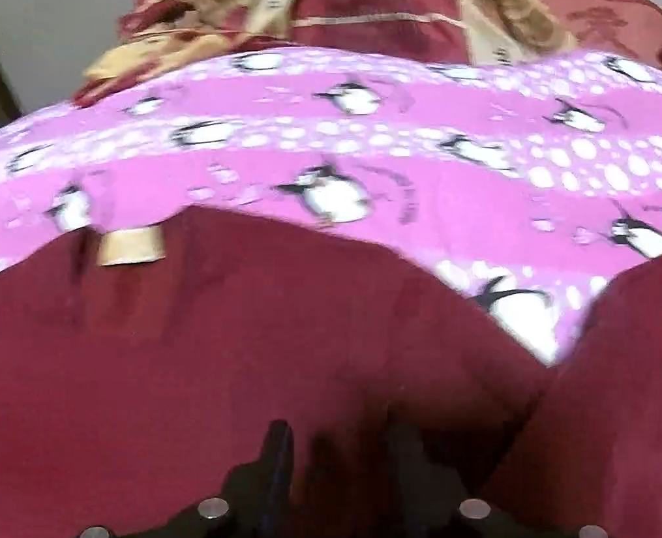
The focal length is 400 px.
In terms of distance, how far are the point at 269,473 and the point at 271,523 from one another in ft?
0.053

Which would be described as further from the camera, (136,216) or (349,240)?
(136,216)

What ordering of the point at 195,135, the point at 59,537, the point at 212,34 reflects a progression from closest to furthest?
the point at 59,537
the point at 195,135
the point at 212,34

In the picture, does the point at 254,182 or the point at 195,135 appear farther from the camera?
the point at 195,135

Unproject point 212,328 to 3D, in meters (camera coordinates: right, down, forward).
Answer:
(-0.057, 0.028, 0.186)

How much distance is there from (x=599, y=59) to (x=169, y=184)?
0.400 meters

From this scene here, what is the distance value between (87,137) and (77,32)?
4.223ft

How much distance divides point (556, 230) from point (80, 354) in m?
0.283

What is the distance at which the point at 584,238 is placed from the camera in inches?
7.64

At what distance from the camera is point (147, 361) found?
189 mm

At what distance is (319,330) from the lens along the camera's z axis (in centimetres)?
17.1

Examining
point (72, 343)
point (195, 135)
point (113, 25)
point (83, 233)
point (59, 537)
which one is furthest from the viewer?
point (113, 25)

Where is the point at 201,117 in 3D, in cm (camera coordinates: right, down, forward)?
(-10.3, -12.5, 29.8)

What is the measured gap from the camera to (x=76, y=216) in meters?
0.246

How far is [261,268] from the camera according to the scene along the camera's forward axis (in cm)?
19.0

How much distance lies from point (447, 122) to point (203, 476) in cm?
28.1

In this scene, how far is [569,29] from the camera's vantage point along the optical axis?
50.4 cm

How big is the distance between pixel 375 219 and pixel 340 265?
37 millimetres

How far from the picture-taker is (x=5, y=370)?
0.663 ft

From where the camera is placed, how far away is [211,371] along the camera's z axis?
0.577 ft

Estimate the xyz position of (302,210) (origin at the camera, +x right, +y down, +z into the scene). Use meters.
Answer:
(-0.015, -0.031, 0.209)

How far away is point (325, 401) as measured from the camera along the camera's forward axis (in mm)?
156

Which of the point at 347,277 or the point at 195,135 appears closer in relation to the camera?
the point at 347,277
